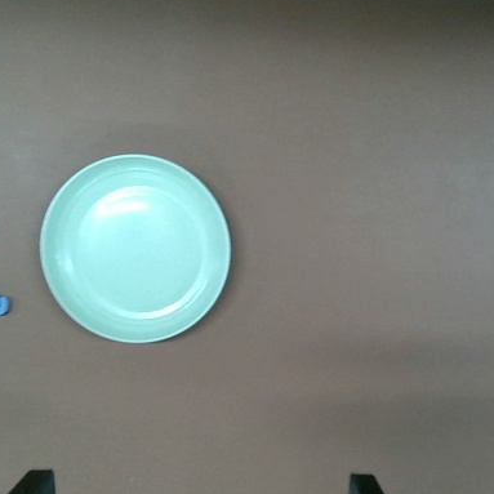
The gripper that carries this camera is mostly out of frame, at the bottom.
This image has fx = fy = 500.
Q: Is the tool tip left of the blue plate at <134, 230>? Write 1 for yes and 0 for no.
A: 0
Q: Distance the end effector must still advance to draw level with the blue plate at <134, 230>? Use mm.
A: 396 mm
